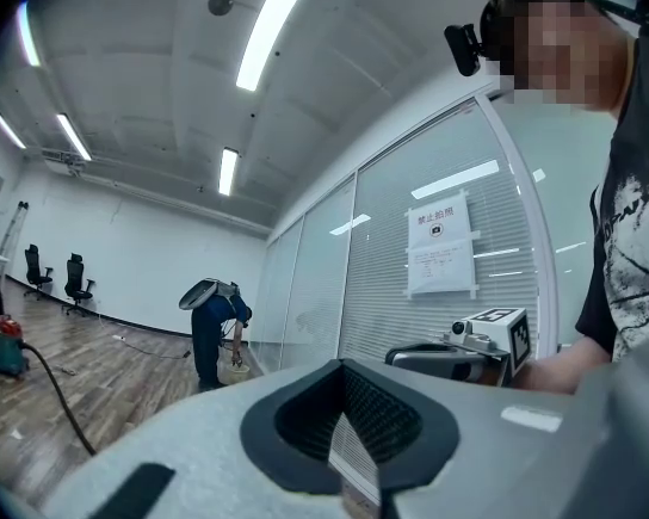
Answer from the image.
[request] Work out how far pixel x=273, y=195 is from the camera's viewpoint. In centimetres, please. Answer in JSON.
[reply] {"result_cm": 410.9}
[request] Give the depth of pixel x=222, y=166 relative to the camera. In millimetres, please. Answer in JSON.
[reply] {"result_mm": 2326}
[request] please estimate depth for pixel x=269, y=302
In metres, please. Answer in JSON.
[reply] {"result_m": 2.972}
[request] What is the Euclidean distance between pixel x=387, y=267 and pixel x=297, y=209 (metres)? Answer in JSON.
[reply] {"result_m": 2.147}
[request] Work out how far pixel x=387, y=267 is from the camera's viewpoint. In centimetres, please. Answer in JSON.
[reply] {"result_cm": 102.3}
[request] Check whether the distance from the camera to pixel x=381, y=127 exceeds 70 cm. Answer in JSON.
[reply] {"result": true}
